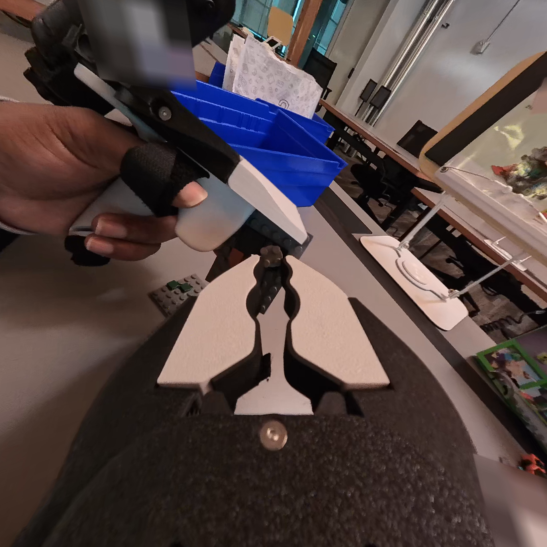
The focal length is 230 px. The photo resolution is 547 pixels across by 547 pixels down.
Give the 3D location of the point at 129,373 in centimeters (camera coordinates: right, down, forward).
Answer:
(-4.1, 2.9, 6.6)

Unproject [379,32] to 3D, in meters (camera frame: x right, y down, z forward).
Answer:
(1.737, -3.962, 3.766)

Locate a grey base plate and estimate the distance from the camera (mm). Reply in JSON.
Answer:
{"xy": [174, 291], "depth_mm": 215}

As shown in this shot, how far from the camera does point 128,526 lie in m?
0.038

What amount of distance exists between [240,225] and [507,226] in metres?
0.418

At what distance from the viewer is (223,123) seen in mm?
434

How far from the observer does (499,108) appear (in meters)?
0.370

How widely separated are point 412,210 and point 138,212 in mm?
4507

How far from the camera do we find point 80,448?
0.051 metres

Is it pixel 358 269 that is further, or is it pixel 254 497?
pixel 358 269

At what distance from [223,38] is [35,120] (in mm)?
5216

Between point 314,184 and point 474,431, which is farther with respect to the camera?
point 314,184

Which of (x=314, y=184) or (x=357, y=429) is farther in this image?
(x=314, y=184)

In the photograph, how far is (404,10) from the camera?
3650 millimetres

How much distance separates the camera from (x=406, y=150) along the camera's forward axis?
2.265 m

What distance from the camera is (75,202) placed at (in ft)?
0.453

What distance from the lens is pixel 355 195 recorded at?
3.158 meters

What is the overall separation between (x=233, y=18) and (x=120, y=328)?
5.914 m
